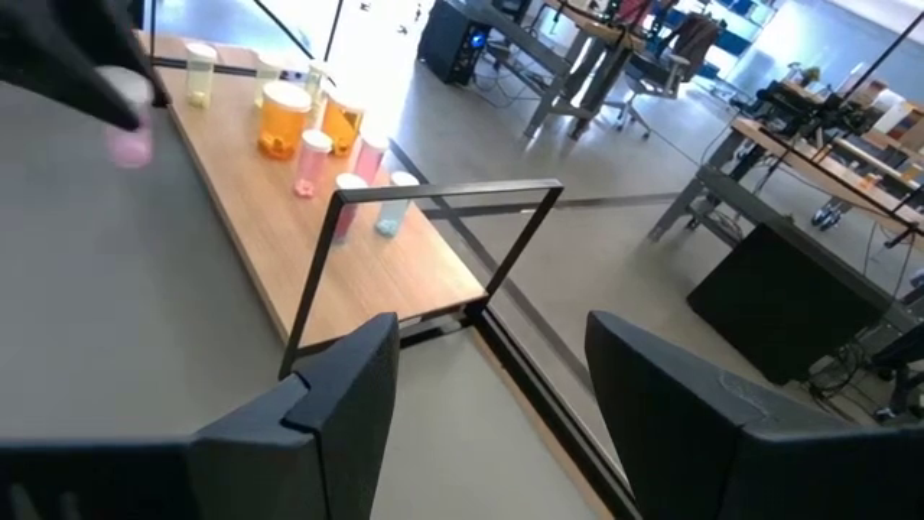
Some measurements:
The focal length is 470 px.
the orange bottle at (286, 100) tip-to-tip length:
7.5 cm
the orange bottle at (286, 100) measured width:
4.2 cm
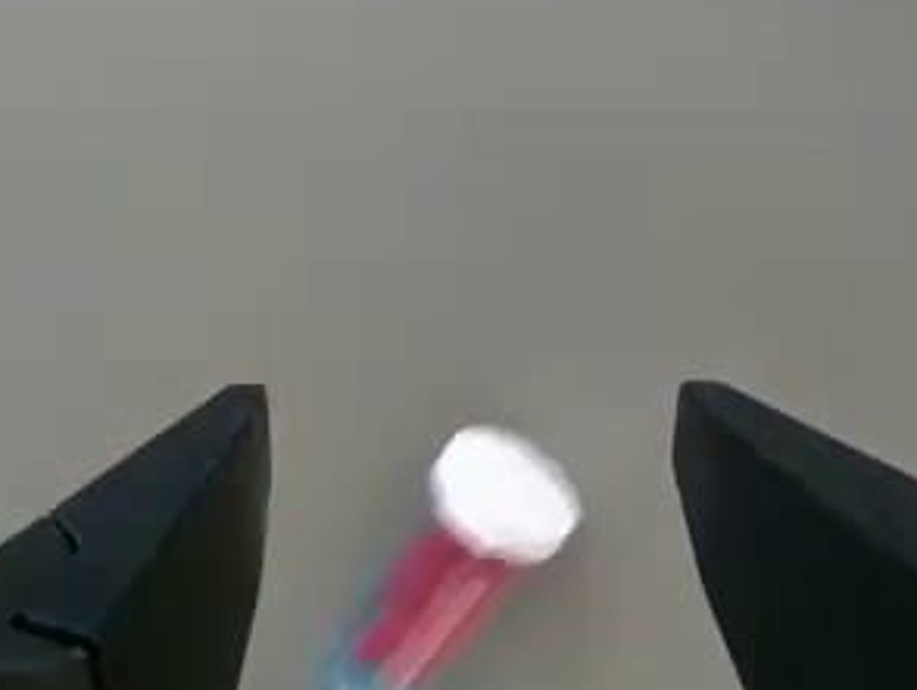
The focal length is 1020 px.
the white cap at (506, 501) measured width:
2.5 cm
